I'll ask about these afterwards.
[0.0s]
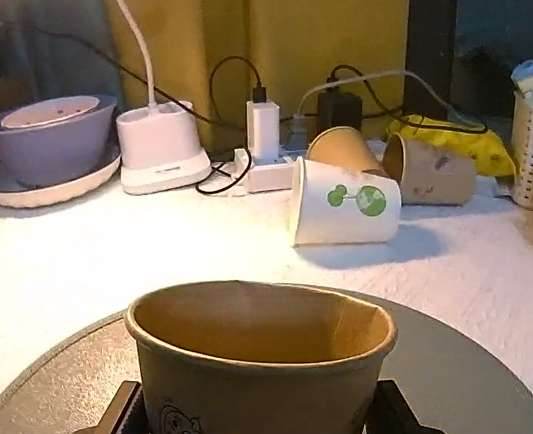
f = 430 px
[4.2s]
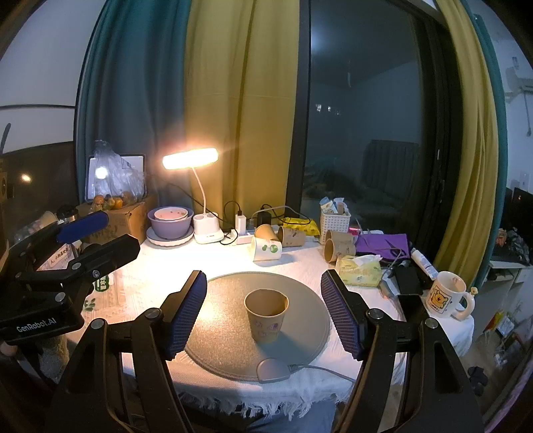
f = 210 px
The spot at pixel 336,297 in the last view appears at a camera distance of 9.3 centimetres.
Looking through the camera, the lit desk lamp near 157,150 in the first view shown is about 48.8 centimetres away.
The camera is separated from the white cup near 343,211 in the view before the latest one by 32.7 centimetres.
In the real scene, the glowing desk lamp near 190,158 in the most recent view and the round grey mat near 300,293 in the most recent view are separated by 45.3 centimetres, point to point.
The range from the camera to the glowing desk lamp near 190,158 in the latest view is 52.2 centimetres.
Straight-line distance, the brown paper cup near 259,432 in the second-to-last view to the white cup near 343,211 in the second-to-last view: 25.8 centimetres.
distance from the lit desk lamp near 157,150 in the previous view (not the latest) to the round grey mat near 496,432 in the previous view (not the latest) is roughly 43.5 centimetres
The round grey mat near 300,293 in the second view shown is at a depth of 46.6 centimetres.
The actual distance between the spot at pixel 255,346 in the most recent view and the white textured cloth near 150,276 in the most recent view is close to 33.2 centimetres.
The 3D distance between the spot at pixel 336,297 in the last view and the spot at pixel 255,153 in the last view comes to 63.5 centimetres.
